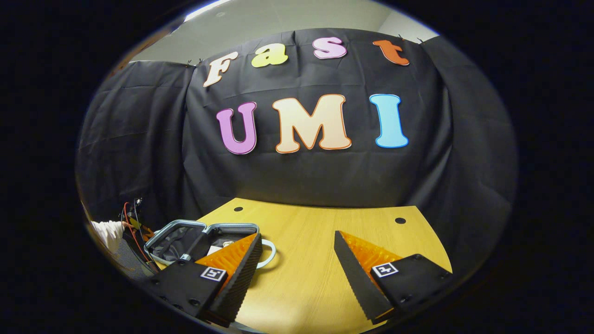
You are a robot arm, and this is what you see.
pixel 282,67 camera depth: 0.68 metres.
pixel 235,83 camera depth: 0.75 metres.
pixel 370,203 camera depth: 0.71 metres.
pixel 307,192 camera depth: 0.78 metres.
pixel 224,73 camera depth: 0.76 metres.
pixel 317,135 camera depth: 0.70 metres.
